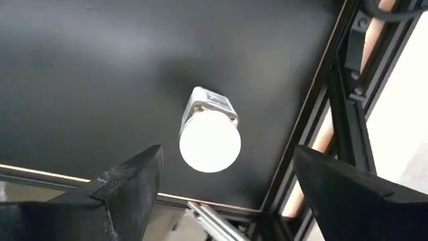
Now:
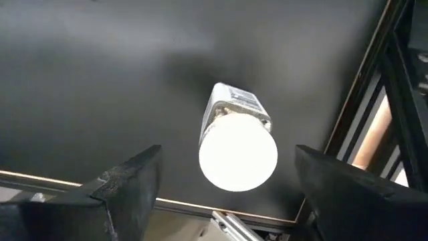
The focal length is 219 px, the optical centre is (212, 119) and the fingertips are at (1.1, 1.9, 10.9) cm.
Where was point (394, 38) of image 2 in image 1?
[336, 58]
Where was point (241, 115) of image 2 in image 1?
[214, 112]
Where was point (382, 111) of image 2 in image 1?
[329, 118]
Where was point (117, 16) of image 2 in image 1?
[111, 21]
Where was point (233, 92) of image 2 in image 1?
[209, 94]
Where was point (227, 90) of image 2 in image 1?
[204, 92]
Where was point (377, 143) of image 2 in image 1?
[328, 142]
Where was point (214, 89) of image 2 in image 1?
[193, 91]
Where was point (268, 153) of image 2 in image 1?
[234, 144]
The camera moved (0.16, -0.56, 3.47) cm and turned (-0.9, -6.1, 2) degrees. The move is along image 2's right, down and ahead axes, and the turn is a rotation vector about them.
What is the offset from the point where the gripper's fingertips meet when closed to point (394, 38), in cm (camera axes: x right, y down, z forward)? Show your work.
In image 1: (336, 58)
Lens distortion: small
Without the rotation = (336, 58) rotated by (0.9, 6.1, -2) degrees = (367, 45)
Disparity in x = 367 - 394 = -27 px
Pixels from centre = 367 - 212 = 155 px
Depth = (focal length * move right - pixels from centre * move ahead) / disparity = (219 * 0.16 - 155 * 3.47) / (-27) = (35.04 - 537.85) / (-27) = -502.81 / (-27) = 18.6 cm
Right of the camera ~ 15.7 cm
Down from the camera ~ -7.0 cm
From the fingertips = (right, down, depth) - fingertips = (15.7, -7.0, 18.6) - (1.1, 1.9, 10.9) = (14.6, -8.9, 7.7) cm
Between the fingers? no
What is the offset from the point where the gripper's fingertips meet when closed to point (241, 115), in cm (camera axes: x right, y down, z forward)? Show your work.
In image 1: (214, 112)
Lens distortion: small
Without the rotation = (214, 112) rotated by (0.9, 6.1, -2) degrees = (237, 108)
Disparity in y = 108 - 115 = -7 px, too small to triangulate
Estimated depth ~ 13.2 cm
Right of the camera = (x - centre x) * depth / focal length = (241 - 212) * 13.2 / 219 = 1.7 cm
Down from the camera = (y - centre y) * depth / focal length = (115 - 119) * 13.2 / 219 = -0.2 cm
From the fingertips = (right, down, depth) - fingertips = (1.7, -0.2, 13.2) - (1.1, 1.9, 10.9) = (0.6, -2.1, 2.3) cm
Between the fingers? no
